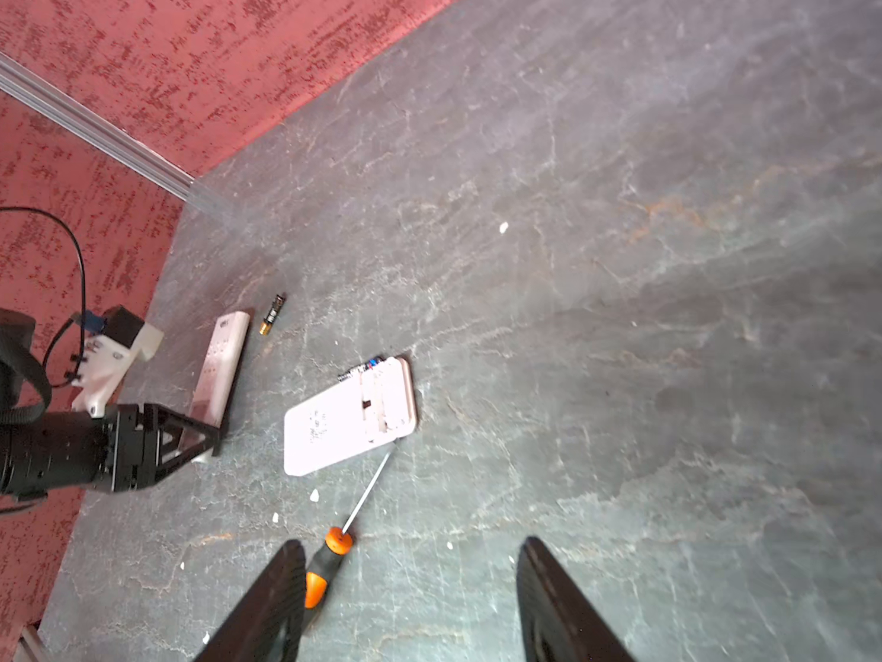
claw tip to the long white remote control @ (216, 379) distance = 397 mm
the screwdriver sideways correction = left by 43 mm
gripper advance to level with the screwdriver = 121 mm
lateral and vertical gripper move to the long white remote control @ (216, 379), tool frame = left by 201 mm, down by 148 mm
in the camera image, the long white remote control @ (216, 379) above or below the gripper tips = above
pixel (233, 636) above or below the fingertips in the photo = below
